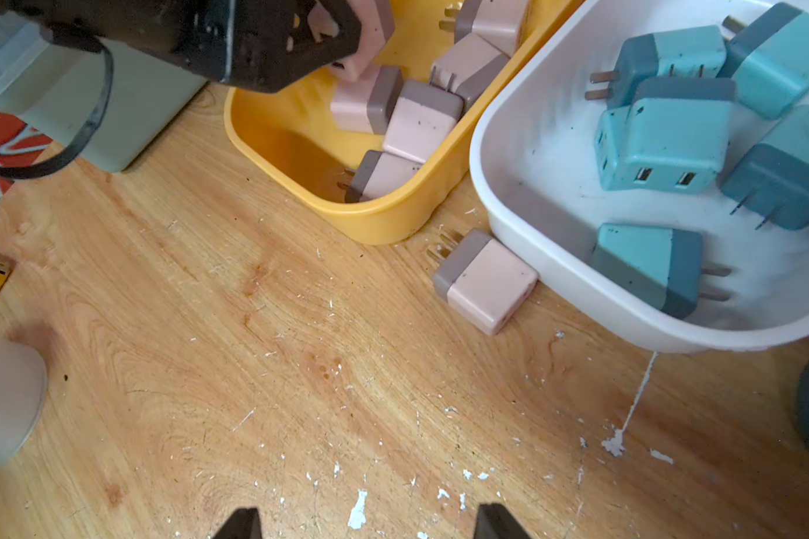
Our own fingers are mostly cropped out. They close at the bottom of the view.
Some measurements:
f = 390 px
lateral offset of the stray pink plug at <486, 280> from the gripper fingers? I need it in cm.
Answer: 6.6 centimetres to the right
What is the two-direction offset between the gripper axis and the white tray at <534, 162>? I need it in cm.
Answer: 10.8 centimetres to the right / 5.0 centimetres up
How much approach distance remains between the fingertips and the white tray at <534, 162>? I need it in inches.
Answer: Roughly 8.2 inches
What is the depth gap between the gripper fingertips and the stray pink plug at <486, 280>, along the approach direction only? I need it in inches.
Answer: Roughly 5.6 inches
